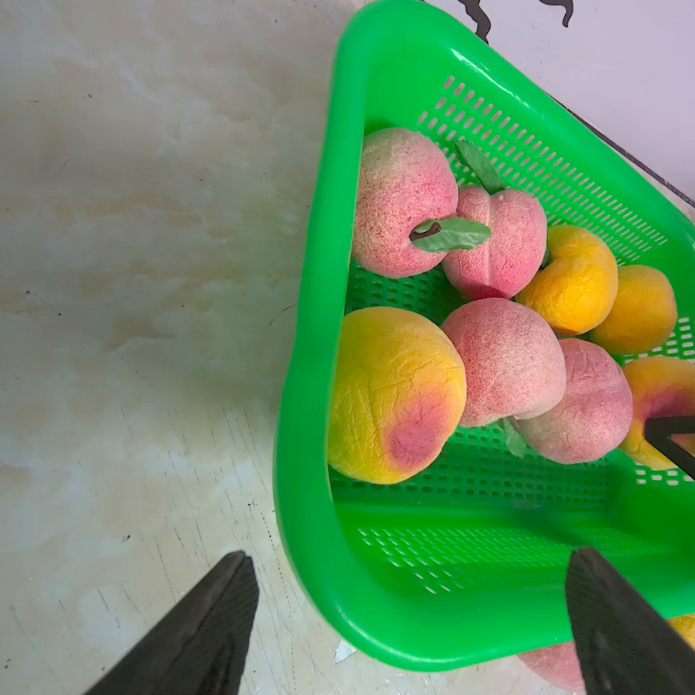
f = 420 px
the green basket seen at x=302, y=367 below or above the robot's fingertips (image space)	Above
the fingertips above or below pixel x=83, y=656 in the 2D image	Above
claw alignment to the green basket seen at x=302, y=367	Left by 0.032 m; up by 0.023 m
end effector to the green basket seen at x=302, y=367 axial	0.049 m
